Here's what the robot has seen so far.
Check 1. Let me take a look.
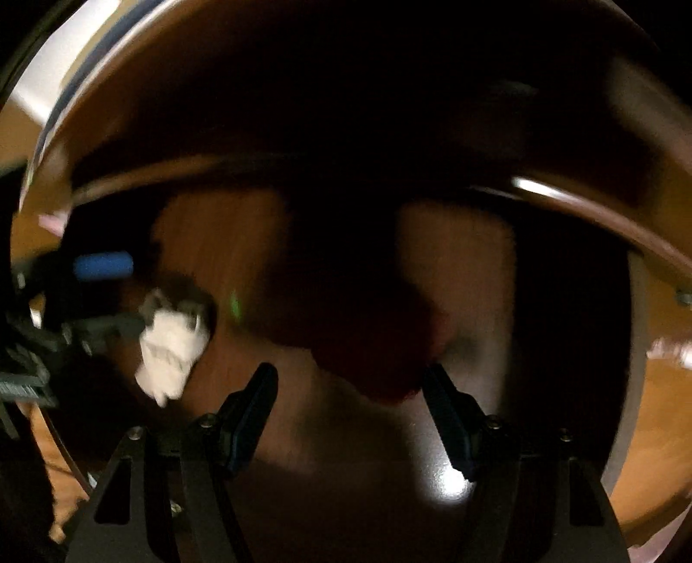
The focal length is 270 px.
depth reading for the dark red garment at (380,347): 12.2 cm.
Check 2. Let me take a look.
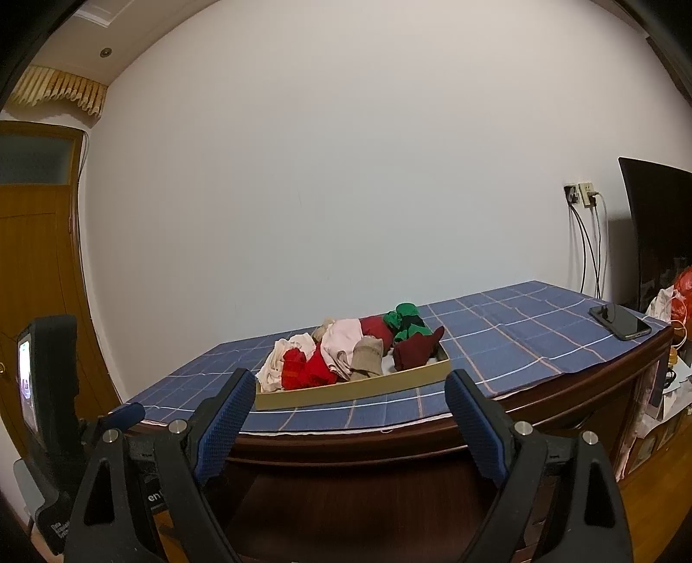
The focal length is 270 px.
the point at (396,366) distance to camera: 39.3 cm.
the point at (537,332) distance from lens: 38.8 cm.
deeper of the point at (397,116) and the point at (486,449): The point at (397,116).
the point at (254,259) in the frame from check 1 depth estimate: 14.6 cm.
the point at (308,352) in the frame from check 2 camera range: 50.6 cm.
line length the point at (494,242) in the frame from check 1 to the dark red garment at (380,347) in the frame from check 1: 8.0 cm.
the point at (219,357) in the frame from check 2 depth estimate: 74.4 cm.
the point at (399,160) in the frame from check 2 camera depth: 74.1 cm.
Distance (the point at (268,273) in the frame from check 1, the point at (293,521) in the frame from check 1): 14.3 cm.
